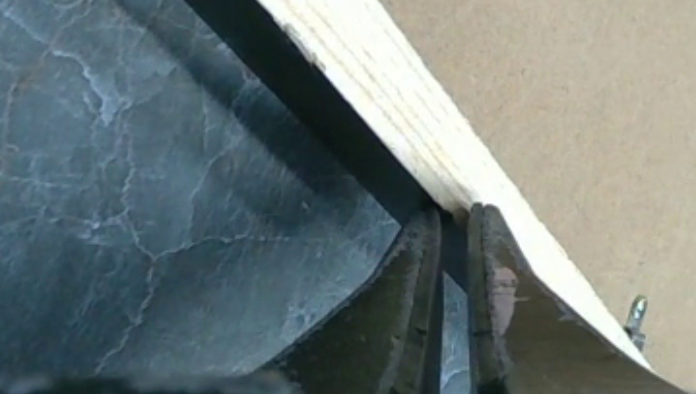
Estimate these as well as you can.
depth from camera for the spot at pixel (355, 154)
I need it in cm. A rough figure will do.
15cm.

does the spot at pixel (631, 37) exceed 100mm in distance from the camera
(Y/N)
Y.

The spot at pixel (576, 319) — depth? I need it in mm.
94mm.

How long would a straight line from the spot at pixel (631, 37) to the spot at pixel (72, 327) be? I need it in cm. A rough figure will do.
13cm.

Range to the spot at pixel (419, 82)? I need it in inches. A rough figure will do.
5in.

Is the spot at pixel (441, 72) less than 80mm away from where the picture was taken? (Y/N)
N.

